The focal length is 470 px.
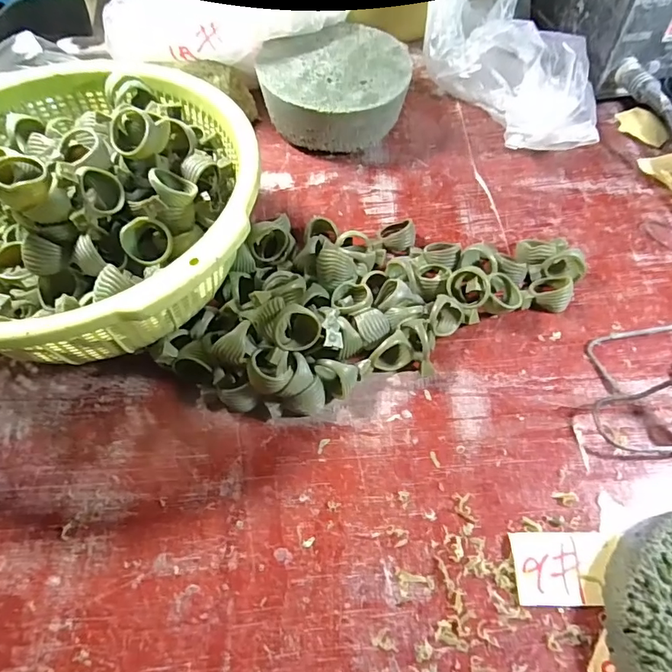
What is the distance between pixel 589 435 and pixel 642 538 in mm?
54

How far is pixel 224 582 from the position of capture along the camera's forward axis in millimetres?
211

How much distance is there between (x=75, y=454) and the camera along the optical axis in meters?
0.242

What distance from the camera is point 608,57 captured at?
350 millimetres

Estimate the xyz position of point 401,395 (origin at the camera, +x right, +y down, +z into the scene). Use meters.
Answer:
(0.036, 0.033, 0.259)

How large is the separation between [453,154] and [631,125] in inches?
5.78

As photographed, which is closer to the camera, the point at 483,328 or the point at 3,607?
the point at 3,607

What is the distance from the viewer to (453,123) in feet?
1.258

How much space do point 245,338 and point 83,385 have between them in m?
0.101

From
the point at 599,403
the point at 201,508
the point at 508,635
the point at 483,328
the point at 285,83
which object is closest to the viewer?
the point at 508,635

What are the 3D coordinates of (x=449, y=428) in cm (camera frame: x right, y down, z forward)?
(6.0, 4.9, 24.8)

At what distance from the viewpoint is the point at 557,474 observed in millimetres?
237

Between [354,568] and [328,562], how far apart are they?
0.040ft

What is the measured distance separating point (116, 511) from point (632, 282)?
12.71 inches

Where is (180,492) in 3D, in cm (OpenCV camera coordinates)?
(-7.6, 7.7, 23.2)

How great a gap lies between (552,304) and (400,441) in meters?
0.126

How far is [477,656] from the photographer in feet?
0.644

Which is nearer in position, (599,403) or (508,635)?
(508,635)

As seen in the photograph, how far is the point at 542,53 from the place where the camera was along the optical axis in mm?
338

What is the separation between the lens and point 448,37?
14.51 inches

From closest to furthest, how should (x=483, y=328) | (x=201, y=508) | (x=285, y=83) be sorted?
1. (x=201, y=508)
2. (x=483, y=328)
3. (x=285, y=83)

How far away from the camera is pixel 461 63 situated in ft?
1.193

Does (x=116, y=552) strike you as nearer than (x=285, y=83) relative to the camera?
Yes
